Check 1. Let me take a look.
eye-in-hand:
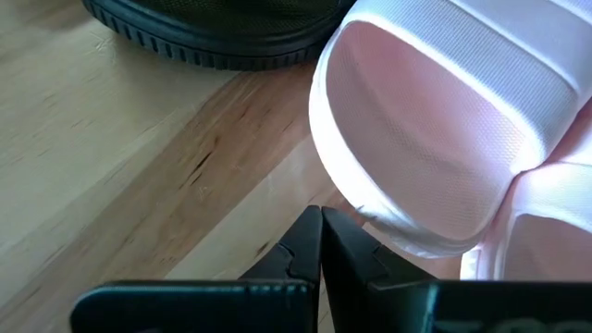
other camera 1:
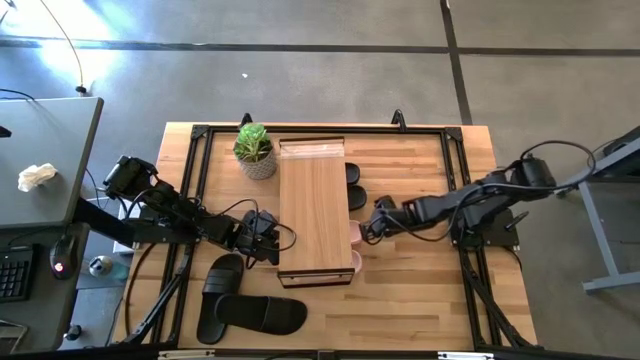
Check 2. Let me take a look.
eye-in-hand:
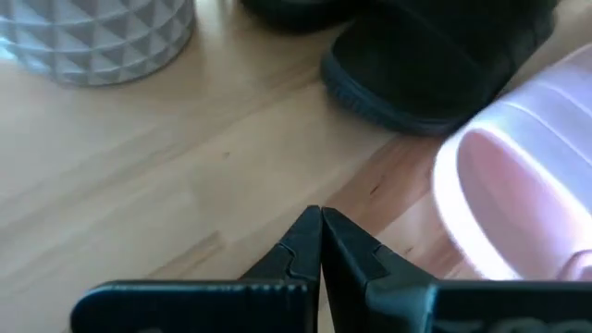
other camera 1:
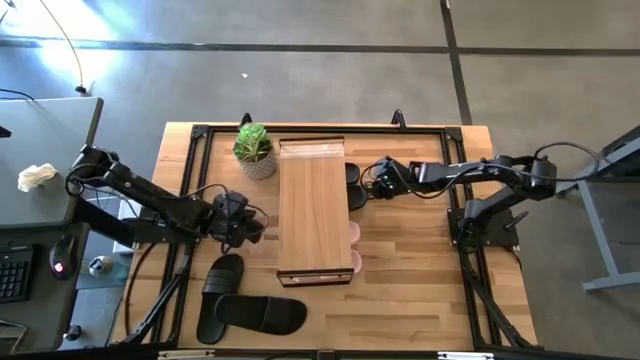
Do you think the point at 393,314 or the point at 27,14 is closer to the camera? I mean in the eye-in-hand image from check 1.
The point at 393,314

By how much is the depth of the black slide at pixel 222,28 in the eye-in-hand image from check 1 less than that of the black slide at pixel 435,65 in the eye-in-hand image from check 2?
9.3 centimetres

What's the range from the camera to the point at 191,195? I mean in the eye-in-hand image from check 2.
17.8 centimetres

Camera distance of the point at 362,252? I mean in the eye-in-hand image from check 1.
7.0 centimetres

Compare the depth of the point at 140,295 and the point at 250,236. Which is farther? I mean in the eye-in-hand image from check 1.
The point at 250,236

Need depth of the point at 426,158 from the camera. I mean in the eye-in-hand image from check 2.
21.1 centimetres

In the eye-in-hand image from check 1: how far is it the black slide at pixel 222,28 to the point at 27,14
9.2 centimetres

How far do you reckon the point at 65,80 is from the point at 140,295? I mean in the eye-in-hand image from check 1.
13.0 centimetres

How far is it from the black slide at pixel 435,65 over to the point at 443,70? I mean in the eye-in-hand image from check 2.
0.7 centimetres

